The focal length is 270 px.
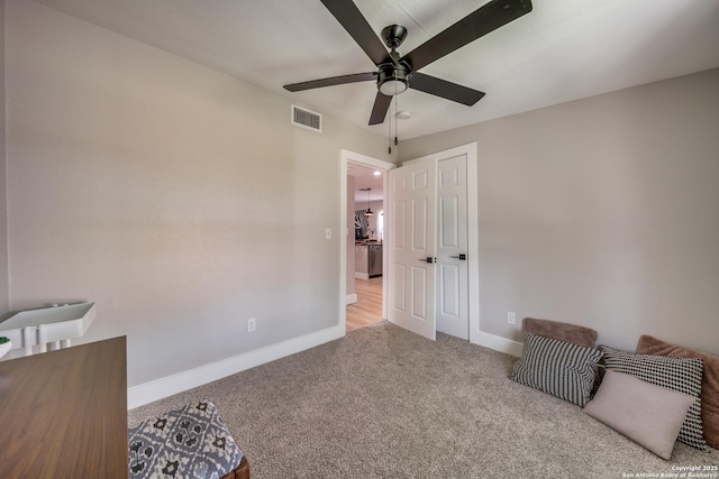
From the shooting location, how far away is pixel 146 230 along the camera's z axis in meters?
1.82

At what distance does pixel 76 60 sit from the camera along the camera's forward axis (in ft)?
5.23

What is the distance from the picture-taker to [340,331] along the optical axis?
298 centimetres

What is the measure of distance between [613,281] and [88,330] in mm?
3718

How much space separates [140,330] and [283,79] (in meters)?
2.13

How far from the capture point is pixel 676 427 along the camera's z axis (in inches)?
57.5

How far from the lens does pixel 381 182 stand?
5.95 meters

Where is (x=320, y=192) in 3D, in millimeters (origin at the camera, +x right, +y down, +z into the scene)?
(-403, -490, 2779)

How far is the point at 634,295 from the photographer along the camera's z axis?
2041mm

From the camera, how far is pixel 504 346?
265 centimetres

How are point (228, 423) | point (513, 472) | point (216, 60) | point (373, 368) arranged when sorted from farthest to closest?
point (373, 368) → point (216, 60) → point (228, 423) → point (513, 472)

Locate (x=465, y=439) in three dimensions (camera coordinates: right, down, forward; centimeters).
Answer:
(62, 116, 155)

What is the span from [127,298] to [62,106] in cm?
121

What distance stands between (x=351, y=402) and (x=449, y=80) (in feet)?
8.25

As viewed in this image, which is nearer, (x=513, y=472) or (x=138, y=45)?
(x=513, y=472)

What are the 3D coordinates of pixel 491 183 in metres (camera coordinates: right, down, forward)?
(1.35, -0.58, 2.74)

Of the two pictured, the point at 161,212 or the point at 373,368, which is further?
the point at 373,368

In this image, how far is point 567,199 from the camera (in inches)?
91.3

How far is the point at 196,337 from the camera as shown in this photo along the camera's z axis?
2.04m

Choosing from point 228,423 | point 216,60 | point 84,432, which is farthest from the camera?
point 216,60

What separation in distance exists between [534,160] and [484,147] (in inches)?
19.4

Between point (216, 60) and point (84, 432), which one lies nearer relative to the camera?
point (84, 432)

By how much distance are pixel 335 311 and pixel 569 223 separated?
2363mm
